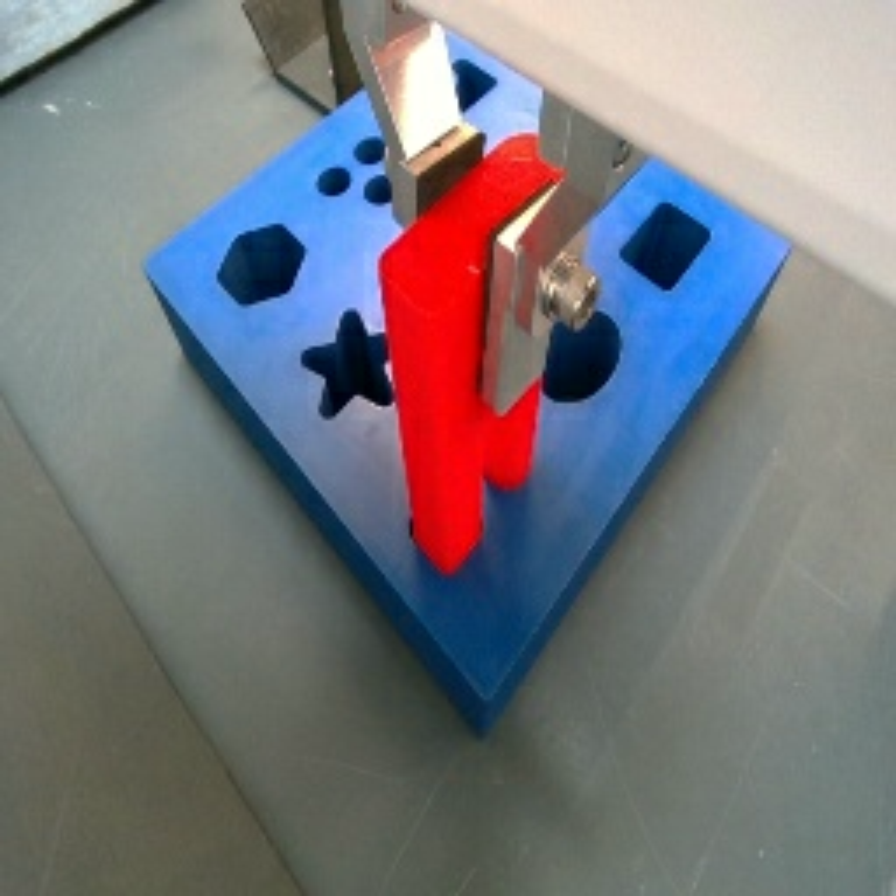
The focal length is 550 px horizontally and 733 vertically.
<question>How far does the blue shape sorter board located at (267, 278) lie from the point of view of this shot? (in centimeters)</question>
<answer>29.5</answer>
